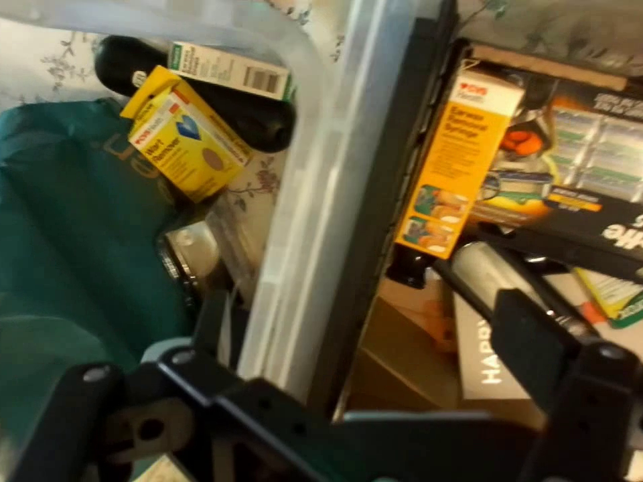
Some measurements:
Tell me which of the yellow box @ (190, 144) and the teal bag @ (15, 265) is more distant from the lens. the yellow box
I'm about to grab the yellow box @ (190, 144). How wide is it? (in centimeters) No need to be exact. 11 centimeters
